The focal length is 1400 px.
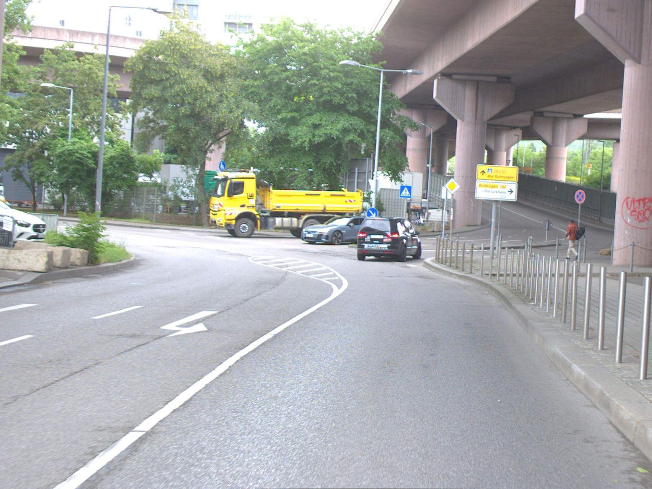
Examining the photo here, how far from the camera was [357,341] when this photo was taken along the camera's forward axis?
58.1 ft

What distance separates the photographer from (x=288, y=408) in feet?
36.4

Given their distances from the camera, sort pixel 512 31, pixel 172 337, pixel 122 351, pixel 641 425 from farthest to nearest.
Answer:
pixel 512 31, pixel 172 337, pixel 122 351, pixel 641 425

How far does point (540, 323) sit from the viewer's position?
20.4 m

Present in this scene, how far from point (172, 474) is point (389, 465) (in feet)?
4.48

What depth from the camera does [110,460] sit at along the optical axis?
8.61 m

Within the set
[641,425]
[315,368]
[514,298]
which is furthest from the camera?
[514,298]

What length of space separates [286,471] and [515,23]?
2318 inches

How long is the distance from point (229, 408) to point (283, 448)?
205cm

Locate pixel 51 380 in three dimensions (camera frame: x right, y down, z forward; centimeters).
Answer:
(-249, 123, 1271)

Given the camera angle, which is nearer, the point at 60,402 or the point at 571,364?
the point at 60,402

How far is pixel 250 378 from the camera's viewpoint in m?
13.2

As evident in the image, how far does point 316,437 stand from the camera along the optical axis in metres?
9.67

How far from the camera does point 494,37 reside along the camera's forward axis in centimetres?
7274

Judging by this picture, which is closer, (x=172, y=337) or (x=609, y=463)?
(x=609, y=463)

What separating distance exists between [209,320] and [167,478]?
497 inches

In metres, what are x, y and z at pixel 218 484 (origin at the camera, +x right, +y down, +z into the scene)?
(-0.61, 1.35, 7.91)

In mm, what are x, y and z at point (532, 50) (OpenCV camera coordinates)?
(11159, -10427, 75292)

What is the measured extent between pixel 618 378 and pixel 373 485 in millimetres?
5010

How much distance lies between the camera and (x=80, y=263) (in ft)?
110

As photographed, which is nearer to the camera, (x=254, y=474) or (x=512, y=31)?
(x=254, y=474)

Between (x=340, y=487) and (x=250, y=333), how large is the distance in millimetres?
10594

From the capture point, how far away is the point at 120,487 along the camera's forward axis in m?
7.74
